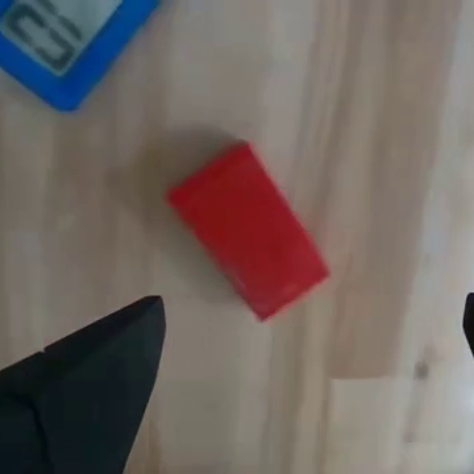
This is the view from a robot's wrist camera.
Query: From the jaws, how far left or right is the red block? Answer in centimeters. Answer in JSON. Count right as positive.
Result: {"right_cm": -2.4}
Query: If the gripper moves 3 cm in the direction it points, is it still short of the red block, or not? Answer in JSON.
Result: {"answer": true}
